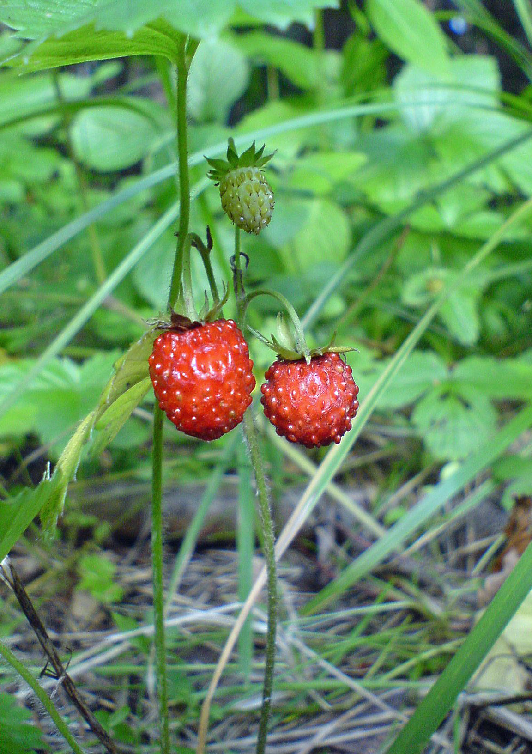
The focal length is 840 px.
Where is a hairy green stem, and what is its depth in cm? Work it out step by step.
Position in the image: (182, 169)
Opposite edges: (172, 305), (182, 35)
Size in pixels = √((182 − 172)² + (305 − 35)²) = 270 px
Real size ≈ 3.0 cm
Depth = focal length × real size / size in pixels = 840 × 3.0 / 270 = 9.3 cm
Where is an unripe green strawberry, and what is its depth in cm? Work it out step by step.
Position in the image: (244, 188)
Opposite edges: (230, 139), (257, 233)
Size in pixels = √((257 − 230)² + (233 − 139)²) = 98 px
Real size ≈ 1.1 cm
Depth = focal length × real size / size in pixels = 840 × 1.1 / 98 = 9.4 cm
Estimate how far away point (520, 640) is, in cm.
15.3
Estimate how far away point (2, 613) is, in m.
0.160
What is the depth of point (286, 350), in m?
0.105
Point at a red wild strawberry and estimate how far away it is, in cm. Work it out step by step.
Position in the image: (202, 377)
Opposite edges: (196, 324), (210, 439)
Size in pixels = √((210 − 196)² + (439 − 324)²) = 116 px
Real size ≈ 1.3 cm
Depth = focal length × real size / size in pixels = 840 × 1.3 / 116 = 9.4 cm
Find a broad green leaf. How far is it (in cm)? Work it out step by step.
Position in the image: (113, 423)
Opposite edges: (42, 522), (154, 331)
Size in pixels = √((154 − 42)² + (522 − 331)²) = 221 px
Real size ≈ 2.6 cm
Depth = focal length × real size / size in pixels = 840 × 2.6 / 221 = 9.9 cm
